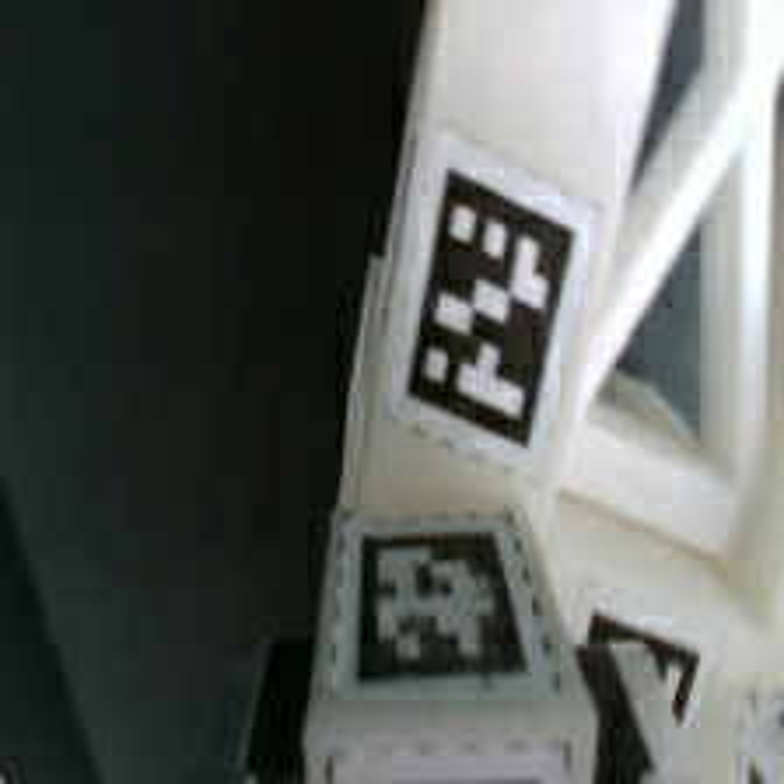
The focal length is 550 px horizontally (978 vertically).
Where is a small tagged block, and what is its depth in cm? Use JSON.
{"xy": [446, 652], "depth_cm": 6.2}
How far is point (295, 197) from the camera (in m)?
0.177
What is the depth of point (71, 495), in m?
0.192
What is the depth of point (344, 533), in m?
0.078
